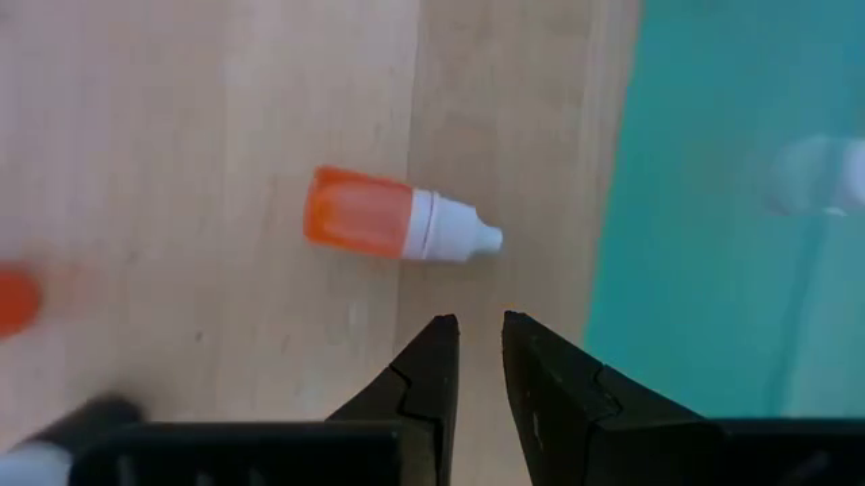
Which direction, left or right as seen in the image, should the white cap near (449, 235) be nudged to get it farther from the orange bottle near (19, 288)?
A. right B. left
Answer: A
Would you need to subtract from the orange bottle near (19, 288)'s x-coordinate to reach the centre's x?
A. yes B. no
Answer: B
